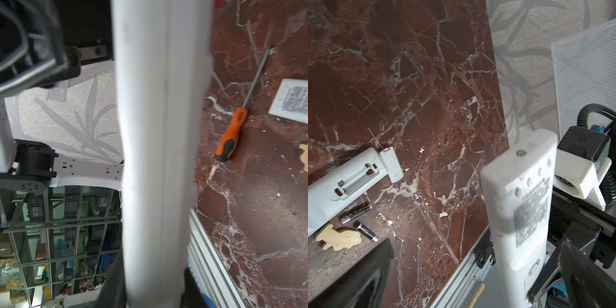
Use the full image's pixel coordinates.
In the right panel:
If the hand keeps moving straight where it points, how far until the fingertips are level with the small white cover @ column 390, row 162? No need to be exact. Spell it out.
=> Twenty-one centimetres.
lateral offset of the small white cover @ column 390, row 162 from the gripper fingers? No need to be exact. Spell it out.
=> Left by fifteen centimetres.
